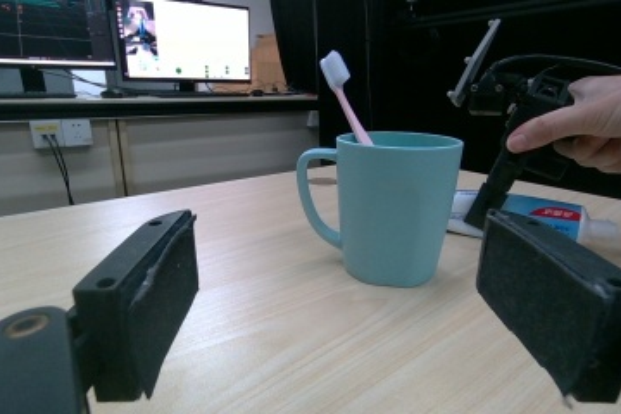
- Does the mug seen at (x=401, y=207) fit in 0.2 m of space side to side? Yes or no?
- yes
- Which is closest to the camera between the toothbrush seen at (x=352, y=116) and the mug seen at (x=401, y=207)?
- The nearer one is the mug.
